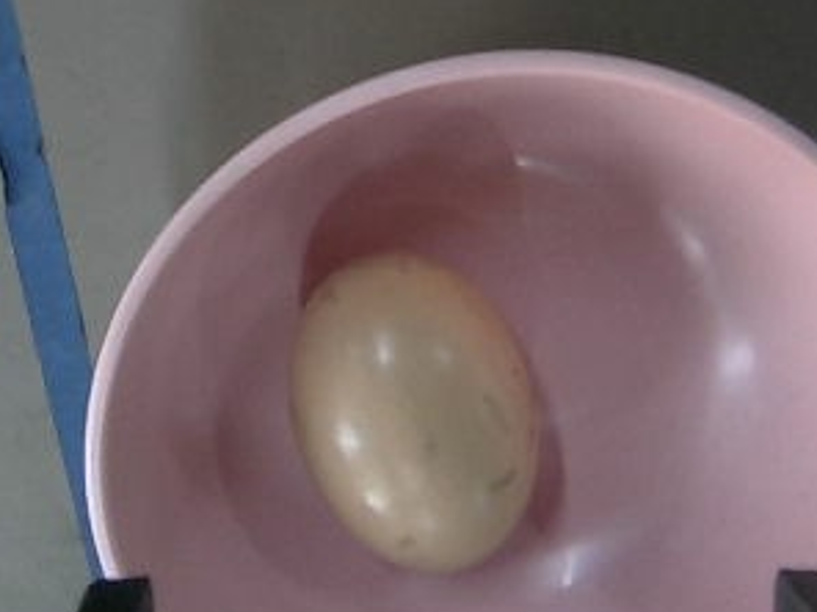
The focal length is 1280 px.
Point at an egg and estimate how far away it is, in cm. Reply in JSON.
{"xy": [415, 406], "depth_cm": 21.3}
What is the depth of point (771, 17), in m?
0.228
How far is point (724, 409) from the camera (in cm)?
23.2
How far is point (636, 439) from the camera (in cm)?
24.1
